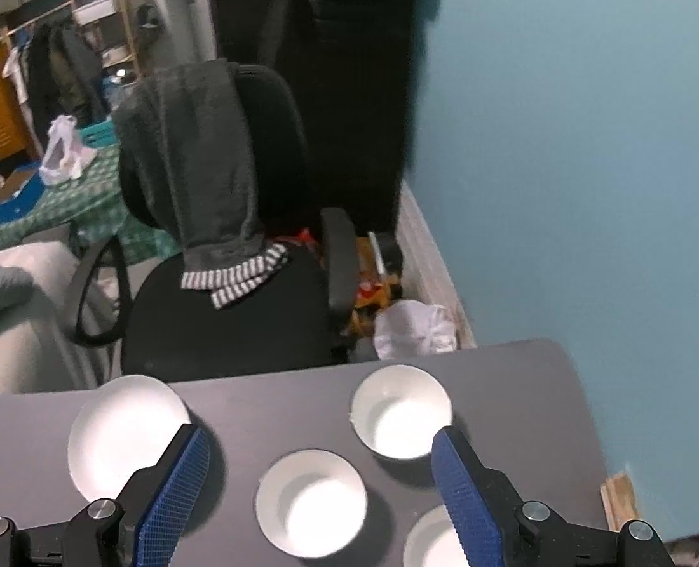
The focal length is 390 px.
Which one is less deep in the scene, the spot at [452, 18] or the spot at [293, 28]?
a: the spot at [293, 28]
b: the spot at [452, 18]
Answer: b
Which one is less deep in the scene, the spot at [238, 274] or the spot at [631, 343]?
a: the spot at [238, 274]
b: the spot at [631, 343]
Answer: b
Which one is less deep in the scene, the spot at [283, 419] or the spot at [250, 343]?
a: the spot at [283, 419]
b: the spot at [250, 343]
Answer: a
